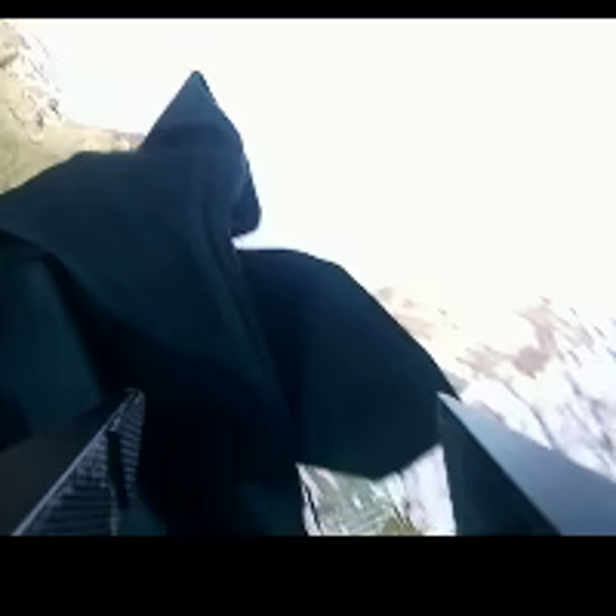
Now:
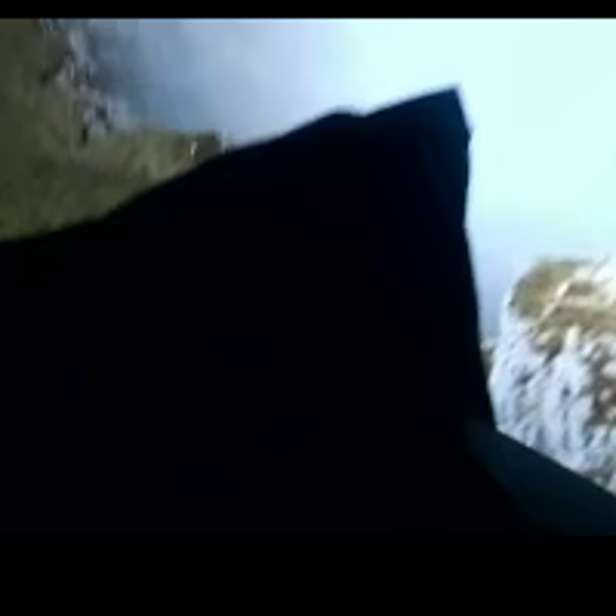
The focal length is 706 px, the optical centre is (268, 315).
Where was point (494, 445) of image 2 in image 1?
on the gripper
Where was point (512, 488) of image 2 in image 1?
on the gripper
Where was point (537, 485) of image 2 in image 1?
on the gripper
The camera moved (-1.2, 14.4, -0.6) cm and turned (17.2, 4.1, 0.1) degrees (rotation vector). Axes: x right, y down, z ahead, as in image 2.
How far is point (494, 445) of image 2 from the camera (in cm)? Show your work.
Match in image 1: it moves with the camera, so can't triangulate
Depth ≈ 13.3 cm
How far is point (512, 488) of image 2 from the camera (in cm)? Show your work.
Match in image 1: it moves with the camera, so can't triangulate
Depth ≈ 11.8 cm
